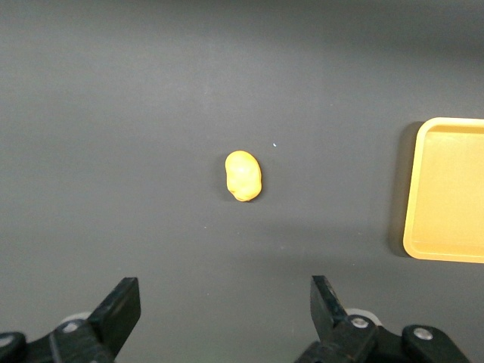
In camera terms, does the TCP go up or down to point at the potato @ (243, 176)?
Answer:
up
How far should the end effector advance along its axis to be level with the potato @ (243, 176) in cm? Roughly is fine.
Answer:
37
